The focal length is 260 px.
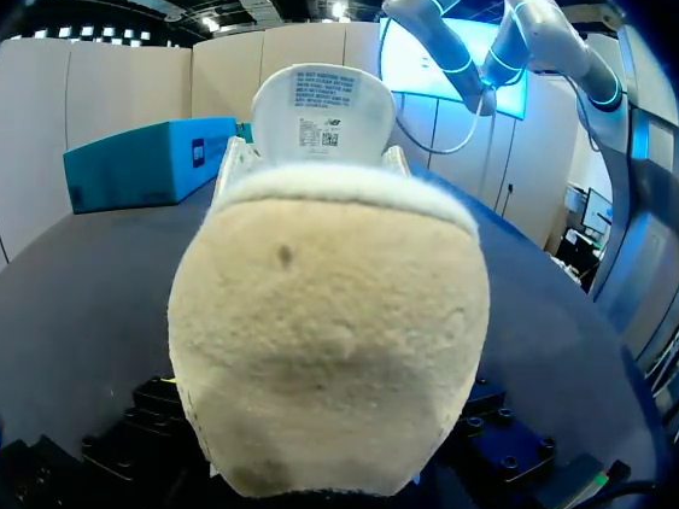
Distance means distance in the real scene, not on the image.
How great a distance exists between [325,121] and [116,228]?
35.6cm

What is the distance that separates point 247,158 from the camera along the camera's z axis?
0.330 ft

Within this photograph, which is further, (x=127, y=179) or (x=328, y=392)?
(x=127, y=179)

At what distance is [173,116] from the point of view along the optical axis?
6.362 ft

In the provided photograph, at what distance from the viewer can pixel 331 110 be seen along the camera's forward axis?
10.7 cm

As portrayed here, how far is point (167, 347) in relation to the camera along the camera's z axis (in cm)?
12.9

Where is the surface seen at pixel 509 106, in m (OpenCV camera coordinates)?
(1.052, -0.913, 1.103)

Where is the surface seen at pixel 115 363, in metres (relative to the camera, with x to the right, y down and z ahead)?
(-0.144, 0.069, 0.105)

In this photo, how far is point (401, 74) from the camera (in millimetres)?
1432

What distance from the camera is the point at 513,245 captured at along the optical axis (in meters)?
0.352

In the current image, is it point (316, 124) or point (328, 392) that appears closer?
point (328, 392)

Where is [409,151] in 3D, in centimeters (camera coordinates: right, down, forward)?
(60.7, -88.6, 201.1)

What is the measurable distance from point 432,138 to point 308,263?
2289mm

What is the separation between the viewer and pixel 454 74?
440 mm

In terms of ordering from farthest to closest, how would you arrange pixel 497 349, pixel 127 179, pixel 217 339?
pixel 127 179, pixel 497 349, pixel 217 339

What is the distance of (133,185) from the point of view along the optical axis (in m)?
0.317

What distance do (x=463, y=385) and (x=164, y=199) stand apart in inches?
17.64

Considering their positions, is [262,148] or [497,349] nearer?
[262,148]

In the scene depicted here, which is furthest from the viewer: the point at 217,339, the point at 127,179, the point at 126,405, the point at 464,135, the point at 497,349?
the point at 464,135

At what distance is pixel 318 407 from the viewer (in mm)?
40

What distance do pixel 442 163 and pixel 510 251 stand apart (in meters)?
1.981

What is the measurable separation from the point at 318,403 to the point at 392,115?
0.118 m

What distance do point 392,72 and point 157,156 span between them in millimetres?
1764
